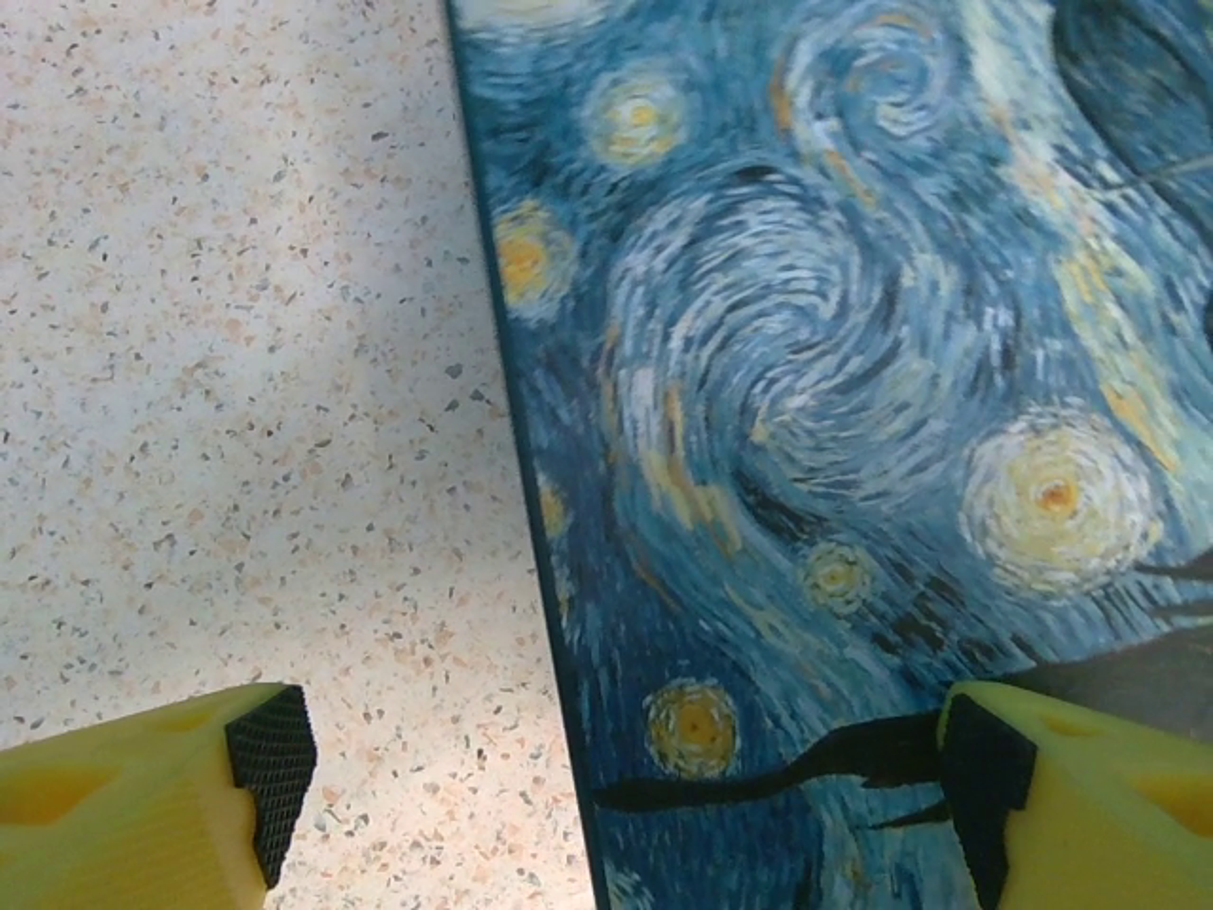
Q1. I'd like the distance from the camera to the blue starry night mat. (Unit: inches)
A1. 4.0

